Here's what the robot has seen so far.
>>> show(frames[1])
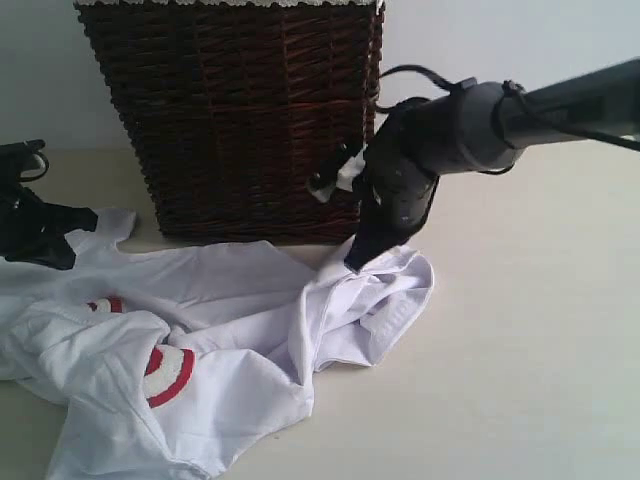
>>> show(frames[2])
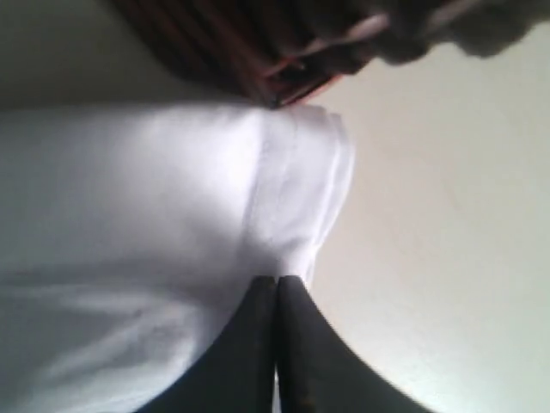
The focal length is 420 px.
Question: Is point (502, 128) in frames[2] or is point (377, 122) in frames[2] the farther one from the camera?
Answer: point (502, 128) in frames[2]

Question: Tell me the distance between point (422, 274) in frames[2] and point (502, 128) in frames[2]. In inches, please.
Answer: ~2.5 inches

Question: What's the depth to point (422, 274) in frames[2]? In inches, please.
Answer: ~6.2 inches

